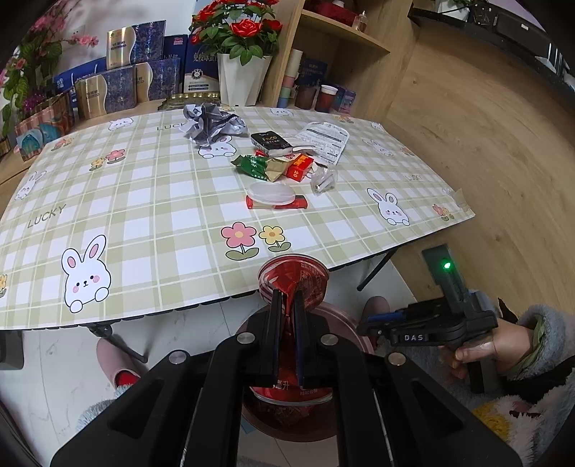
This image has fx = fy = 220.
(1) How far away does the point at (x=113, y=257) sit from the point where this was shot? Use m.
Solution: The depth is 0.194 m.
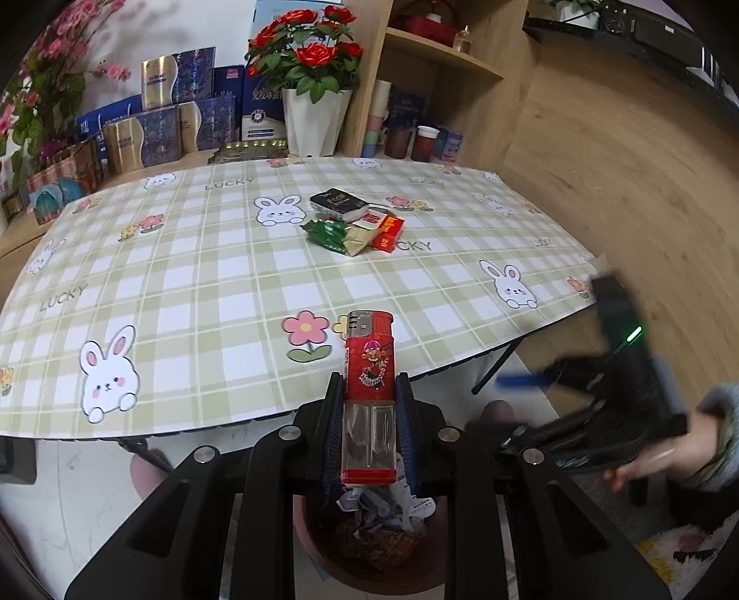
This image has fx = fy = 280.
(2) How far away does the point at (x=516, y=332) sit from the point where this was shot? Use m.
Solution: The depth is 0.295 m.
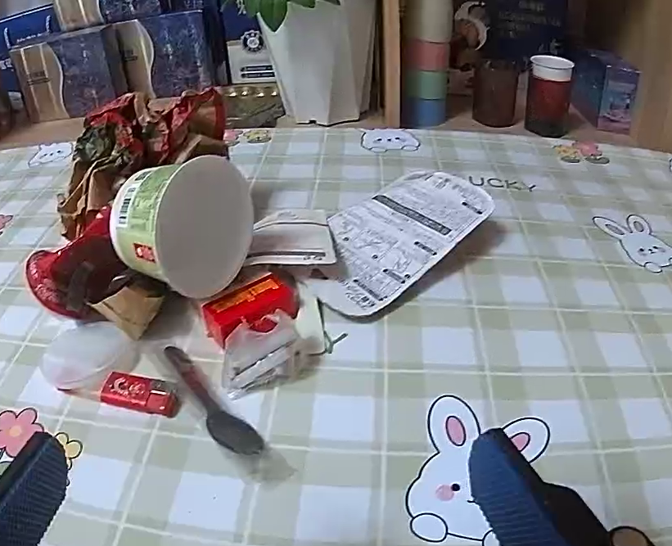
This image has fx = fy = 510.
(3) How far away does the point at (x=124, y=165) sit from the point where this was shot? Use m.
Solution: The depth is 0.349 m.
